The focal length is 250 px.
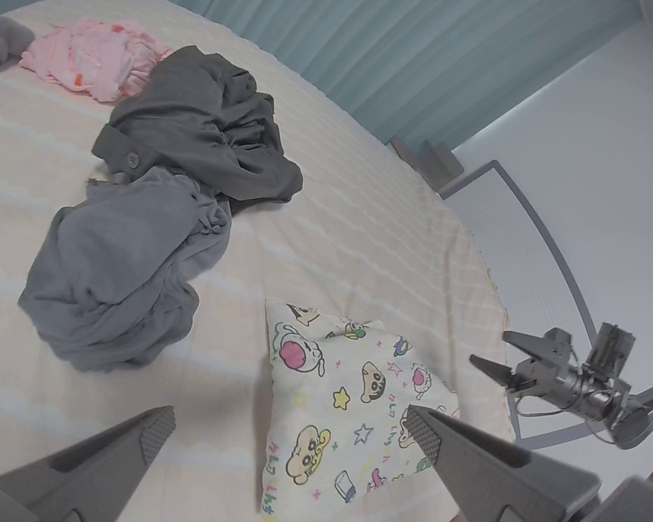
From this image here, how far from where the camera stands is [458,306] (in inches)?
29.37

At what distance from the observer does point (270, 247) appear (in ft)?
0.983

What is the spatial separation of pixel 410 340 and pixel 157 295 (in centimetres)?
41.3

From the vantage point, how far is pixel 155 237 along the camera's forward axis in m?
0.142

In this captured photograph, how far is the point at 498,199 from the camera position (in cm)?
128.0

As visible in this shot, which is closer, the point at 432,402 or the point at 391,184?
the point at 432,402

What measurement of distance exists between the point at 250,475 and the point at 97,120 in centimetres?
41.4

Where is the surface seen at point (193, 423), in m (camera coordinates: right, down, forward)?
(-0.098, 0.122, 0.146)

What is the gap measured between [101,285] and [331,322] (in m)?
0.231

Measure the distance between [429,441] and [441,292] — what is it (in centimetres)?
69.5

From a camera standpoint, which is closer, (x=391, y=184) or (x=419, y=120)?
(x=391, y=184)

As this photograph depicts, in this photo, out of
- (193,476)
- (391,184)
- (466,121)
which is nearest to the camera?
(193,476)

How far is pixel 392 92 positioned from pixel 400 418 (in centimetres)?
161.7

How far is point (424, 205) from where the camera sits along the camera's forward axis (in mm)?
1041

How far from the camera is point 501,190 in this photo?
1.283 metres

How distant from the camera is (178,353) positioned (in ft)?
0.549

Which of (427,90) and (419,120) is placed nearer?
(427,90)

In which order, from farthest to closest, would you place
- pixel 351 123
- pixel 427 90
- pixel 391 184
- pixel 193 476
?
1. pixel 427 90
2. pixel 351 123
3. pixel 391 184
4. pixel 193 476

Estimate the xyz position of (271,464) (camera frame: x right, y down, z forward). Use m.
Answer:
(-0.037, 0.151, 0.145)

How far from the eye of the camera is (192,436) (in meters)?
0.140

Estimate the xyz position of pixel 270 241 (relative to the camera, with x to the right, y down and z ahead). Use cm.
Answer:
(-6.9, -2.5, 30.4)

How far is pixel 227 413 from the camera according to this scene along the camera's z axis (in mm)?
169

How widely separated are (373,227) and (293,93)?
1.728 feet
